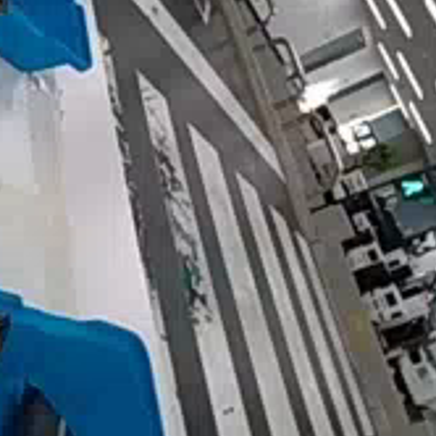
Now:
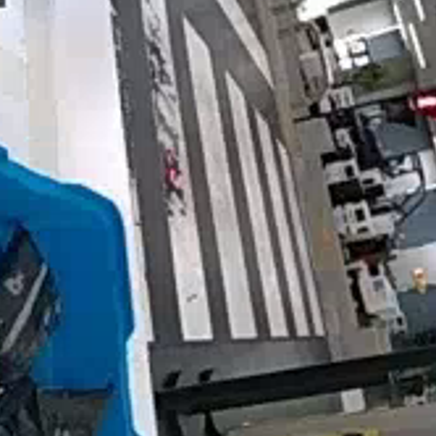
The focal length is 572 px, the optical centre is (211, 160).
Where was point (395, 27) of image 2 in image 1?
[395, 107]
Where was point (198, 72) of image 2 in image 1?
[208, 175]
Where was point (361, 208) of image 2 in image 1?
[391, 292]
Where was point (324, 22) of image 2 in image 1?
[325, 110]
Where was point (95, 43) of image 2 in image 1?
[104, 170]
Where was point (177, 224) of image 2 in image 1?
[204, 332]
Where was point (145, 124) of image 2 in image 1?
[161, 232]
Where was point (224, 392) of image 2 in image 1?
out of view
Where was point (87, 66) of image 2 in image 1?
[98, 191]
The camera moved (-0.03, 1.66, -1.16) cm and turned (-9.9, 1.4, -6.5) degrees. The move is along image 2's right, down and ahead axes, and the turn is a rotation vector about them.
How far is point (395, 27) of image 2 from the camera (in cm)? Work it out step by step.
Match in image 1: (395, 107)
Lens distortion: small
Corrected for the turn = (395, 107) rotated by (9.9, -1.4, 6.5) degrees = (395, 27)
Disparity in x = 395 − 395 = 0 px, too small to triangulate
Estimated depth ≈ 804.1 cm
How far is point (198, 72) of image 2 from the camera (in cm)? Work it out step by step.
Match in image 1: (208, 175)
Lens distortion: small
Corrected for the turn = (208, 175) rotated by (9.9, -1.4, 6.5) degrees = (198, 75)
Disparity in y = 75 − 72 = 3 px, too small to triangulate
Estimated depth ≈ 406.9 cm
